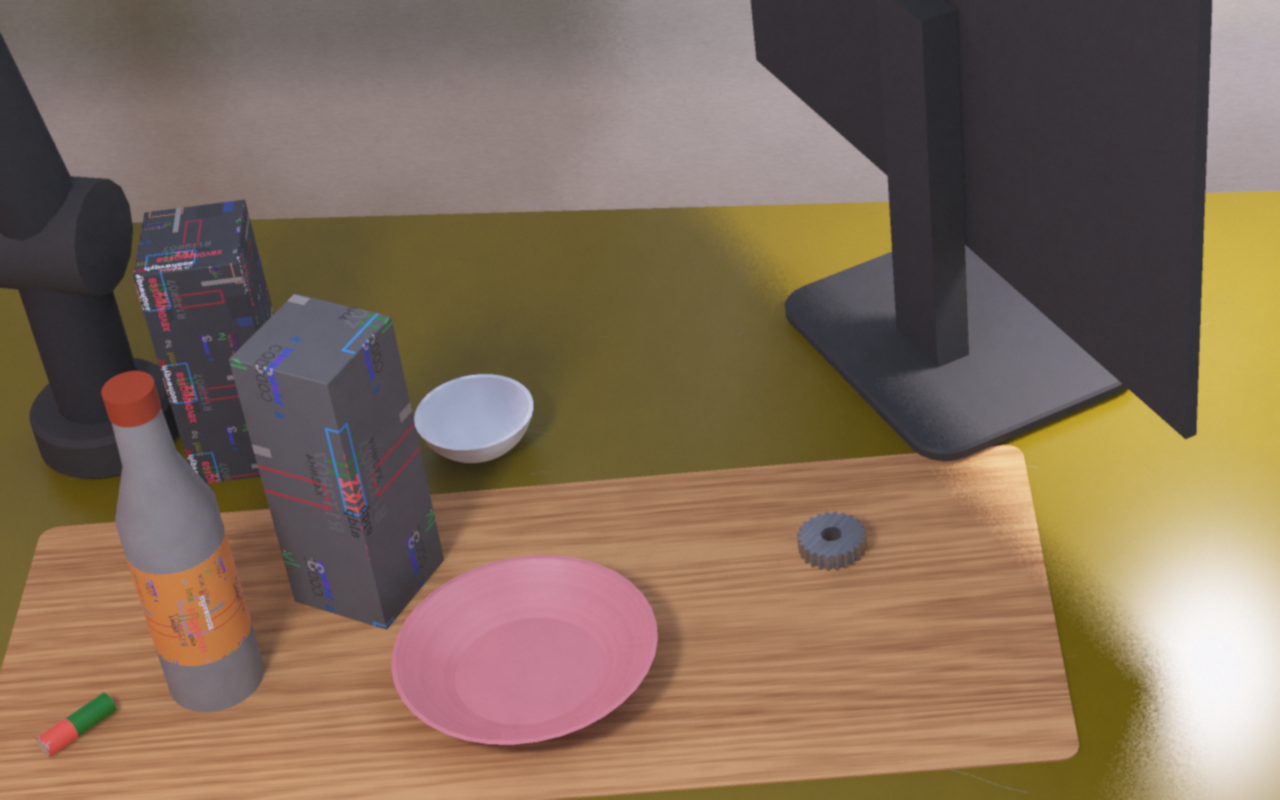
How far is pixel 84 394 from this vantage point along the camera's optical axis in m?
1.679

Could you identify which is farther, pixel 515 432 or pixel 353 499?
pixel 515 432

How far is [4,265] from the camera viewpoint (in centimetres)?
160.7

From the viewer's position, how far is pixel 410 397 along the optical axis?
5.697ft

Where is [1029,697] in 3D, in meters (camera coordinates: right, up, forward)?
(0.228, -0.174, 1.442)

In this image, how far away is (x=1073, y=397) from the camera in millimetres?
1636

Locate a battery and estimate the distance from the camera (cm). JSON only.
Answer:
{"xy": [76, 724], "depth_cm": 149.6}

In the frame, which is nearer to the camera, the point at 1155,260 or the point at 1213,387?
the point at 1155,260

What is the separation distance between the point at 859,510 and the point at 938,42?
30.2 cm

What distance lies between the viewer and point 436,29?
77.41 inches

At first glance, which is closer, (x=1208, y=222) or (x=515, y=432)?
(x=515, y=432)

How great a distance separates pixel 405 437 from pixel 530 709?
185 millimetres

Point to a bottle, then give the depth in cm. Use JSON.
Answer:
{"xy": [179, 557], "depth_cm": 143.2}

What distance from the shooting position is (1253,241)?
1769mm

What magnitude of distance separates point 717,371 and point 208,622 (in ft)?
1.409

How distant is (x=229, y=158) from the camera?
206.9cm

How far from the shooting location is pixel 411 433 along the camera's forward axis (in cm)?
152.2

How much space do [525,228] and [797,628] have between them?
500mm

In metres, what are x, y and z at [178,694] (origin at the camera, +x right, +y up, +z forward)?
(-0.283, -0.180, 1.508)
